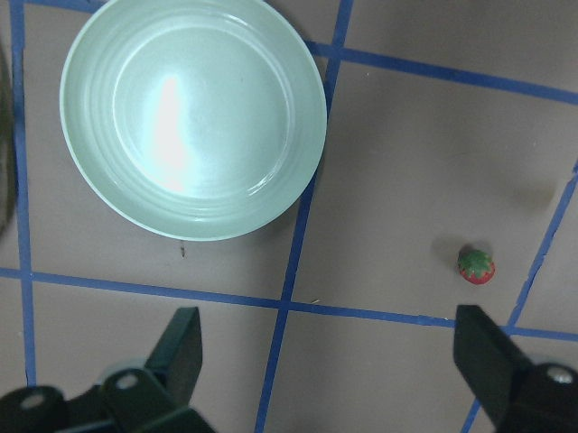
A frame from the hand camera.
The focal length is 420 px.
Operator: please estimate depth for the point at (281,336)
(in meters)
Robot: Somewhere near 0.422 meters.
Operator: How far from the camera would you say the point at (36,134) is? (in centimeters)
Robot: 33.3 centimeters or so.
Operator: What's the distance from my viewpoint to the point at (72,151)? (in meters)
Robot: Close to 0.312 meters.
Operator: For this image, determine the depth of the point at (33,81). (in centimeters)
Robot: The point at (33,81) sits about 31.9 centimeters away.
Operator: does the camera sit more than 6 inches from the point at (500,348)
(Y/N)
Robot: N
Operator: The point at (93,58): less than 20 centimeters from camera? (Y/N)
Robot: N
